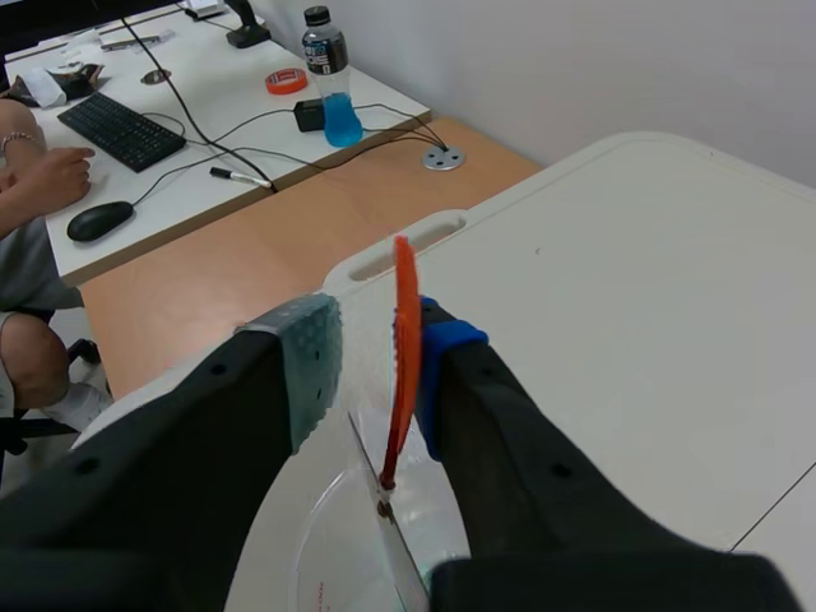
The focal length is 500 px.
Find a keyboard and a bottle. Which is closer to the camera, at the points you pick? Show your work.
Keyboard: pixel (125, 134), depth ≈ 99.6 cm
Bottle: pixel (324, 41), depth ≈ 77.1 cm
Compare the depths: 77.1 < 99.6
Answer: bottle
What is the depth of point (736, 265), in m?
0.338
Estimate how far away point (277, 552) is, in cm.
24.7
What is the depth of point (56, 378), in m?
0.989
